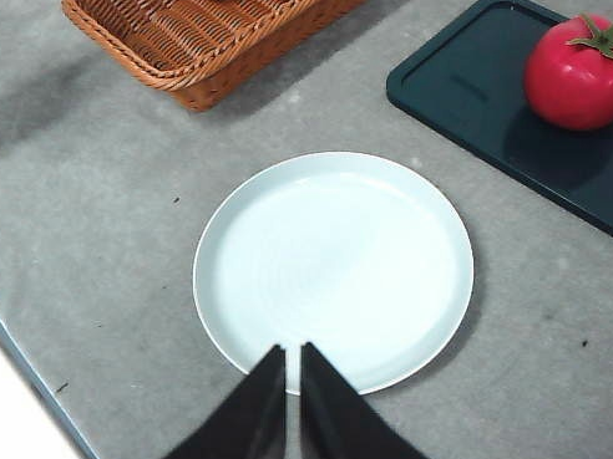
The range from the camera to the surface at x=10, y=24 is 601mm.
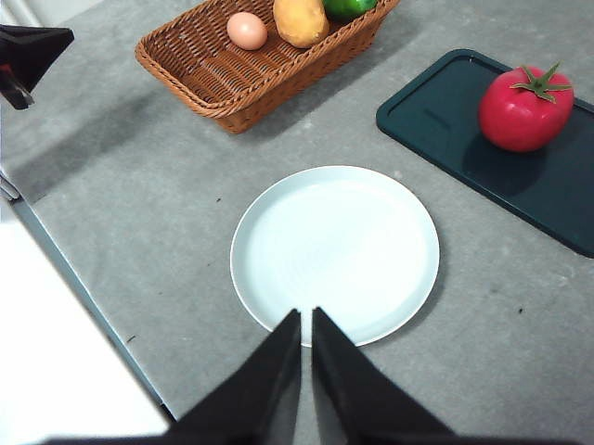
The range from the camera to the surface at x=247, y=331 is 362mm.
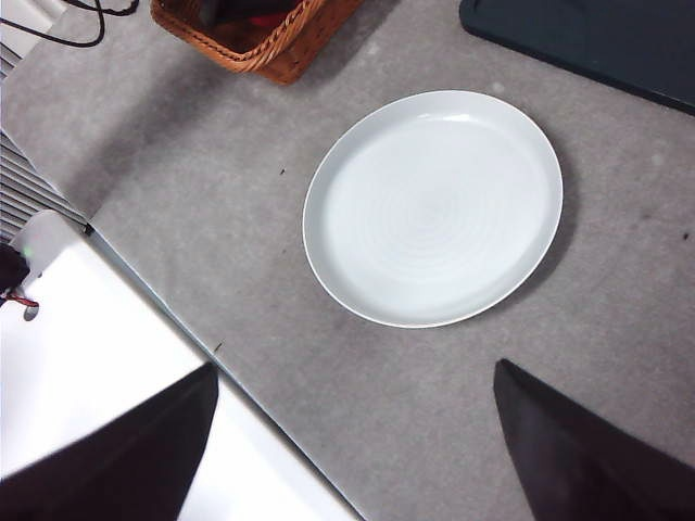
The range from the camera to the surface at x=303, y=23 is 400mm.
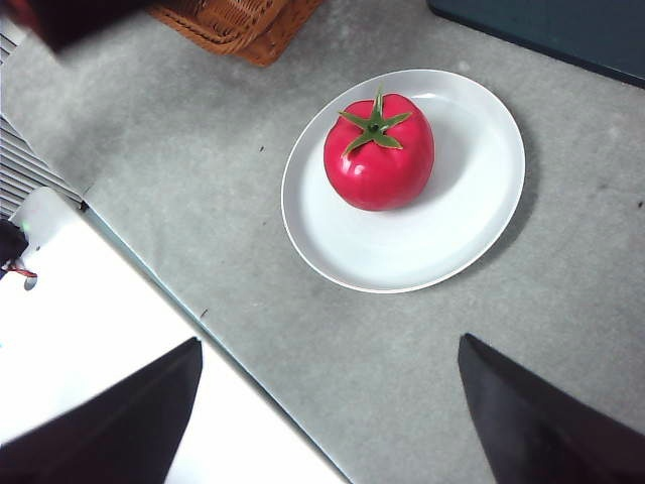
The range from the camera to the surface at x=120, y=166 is 491mm.
